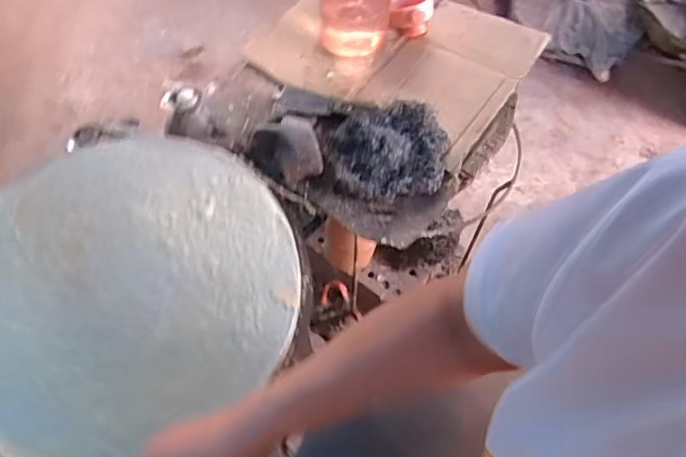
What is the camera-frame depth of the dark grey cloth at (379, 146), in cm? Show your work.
Edge pixels: (323, 152), (449, 152)
Actual size across the line of sight: about 17.4 cm
Size in pixels = 449 - 323 = 126 px
Focal length: about 570 px
Depth = focal length * actual size / size in pixels = 570 * 17.4 / 126 = 78.7 cm
